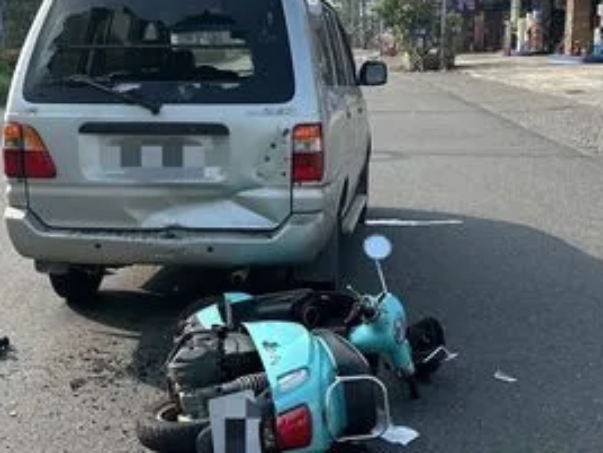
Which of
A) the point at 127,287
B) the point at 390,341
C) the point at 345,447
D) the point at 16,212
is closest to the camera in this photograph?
the point at 345,447

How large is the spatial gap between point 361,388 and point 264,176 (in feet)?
5.14

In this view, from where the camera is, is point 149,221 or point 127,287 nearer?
point 149,221

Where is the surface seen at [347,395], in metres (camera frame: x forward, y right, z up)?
(3.53, 0.16, -0.60)

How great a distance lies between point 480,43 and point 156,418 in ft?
211

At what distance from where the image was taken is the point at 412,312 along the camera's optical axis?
19.4 feet

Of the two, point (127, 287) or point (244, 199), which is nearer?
point (244, 199)

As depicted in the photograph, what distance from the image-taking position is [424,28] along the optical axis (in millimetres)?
45044

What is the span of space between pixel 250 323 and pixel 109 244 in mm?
1249

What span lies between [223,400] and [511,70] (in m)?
34.9

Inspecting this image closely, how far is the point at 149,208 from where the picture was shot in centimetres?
494

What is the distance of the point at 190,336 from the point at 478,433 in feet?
4.13

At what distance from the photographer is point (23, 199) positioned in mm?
5081

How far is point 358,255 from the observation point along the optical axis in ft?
24.0

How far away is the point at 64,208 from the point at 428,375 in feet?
6.53

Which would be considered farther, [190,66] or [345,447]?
[190,66]

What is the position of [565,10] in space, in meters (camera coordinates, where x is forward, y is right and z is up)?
(48.53, 12.44, 10.18)

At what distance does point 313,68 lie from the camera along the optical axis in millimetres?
4968

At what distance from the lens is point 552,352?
17.1 feet

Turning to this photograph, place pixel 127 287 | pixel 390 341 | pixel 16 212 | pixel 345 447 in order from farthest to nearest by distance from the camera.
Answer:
pixel 127 287 > pixel 16 212 > pixel 390 341 > pixel 345 447

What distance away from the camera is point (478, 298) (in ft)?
20.4

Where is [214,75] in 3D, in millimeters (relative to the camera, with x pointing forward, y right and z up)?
(4938, -429, 741)

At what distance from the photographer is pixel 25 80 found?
5.05m
